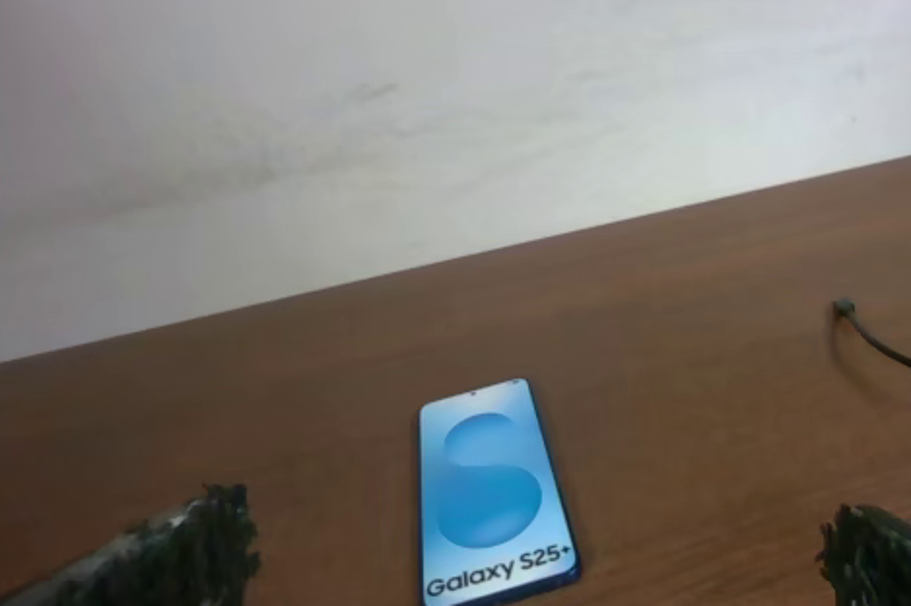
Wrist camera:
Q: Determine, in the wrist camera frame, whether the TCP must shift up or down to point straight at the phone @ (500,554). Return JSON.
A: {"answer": "down"}
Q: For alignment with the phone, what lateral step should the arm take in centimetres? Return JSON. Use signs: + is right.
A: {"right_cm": -2.4}
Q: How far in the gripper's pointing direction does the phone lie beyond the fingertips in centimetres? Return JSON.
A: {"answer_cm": 14.7}
